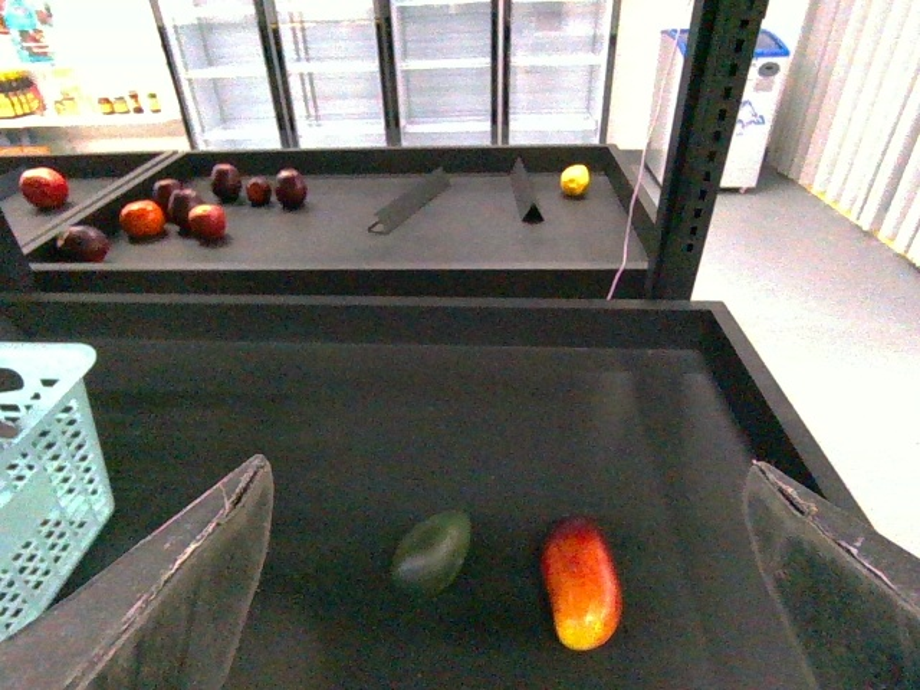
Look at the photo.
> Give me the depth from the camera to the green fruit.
about 503 millimeters
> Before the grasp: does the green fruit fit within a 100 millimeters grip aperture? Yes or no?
yes
